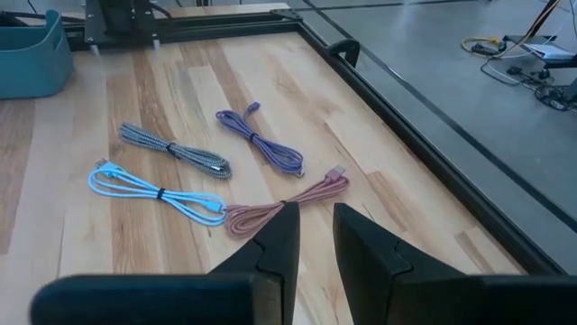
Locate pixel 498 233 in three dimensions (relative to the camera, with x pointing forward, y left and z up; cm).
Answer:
(34.8, -24.5, -8.1)

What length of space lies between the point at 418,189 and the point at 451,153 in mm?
1591

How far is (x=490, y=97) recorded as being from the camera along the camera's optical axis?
2246 mm

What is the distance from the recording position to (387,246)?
0.236 ft

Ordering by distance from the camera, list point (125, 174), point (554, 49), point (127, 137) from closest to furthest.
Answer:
point (125, 174) < point (127, 137) < point (554, 49)

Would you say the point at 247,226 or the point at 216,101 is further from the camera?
the point at 216,101

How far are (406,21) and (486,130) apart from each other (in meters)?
1.715

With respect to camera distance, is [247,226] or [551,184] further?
[551,184]

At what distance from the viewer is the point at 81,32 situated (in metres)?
0.553

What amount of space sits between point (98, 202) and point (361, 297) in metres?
0.342

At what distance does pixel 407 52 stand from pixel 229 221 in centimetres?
275.3

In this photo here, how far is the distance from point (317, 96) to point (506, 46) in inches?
122.60

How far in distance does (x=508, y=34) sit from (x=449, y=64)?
1107 mm

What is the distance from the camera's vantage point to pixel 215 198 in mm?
338

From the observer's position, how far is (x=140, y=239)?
11.97 inches

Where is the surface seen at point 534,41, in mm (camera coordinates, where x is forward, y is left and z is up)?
(2732, -2257, 1142)

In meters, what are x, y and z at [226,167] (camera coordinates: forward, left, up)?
(0.373, 0.080, -0.004)

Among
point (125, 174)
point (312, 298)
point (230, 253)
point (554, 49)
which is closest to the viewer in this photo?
point (312, 298)

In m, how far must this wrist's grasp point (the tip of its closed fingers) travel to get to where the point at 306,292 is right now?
0.206

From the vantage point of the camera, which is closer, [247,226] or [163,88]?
[247,226]

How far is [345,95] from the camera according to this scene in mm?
527

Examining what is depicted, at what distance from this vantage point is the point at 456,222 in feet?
1.184

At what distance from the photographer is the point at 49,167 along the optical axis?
354mm

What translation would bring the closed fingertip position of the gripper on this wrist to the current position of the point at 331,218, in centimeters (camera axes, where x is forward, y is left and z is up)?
(23.9, -3.7, -4.4)

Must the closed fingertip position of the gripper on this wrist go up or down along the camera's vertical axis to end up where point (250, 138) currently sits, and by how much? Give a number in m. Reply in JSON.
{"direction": "up", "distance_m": 0.054}

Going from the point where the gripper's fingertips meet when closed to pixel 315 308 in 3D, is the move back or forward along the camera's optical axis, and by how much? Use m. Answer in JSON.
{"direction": "forward", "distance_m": 0.168}

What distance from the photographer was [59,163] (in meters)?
0.358
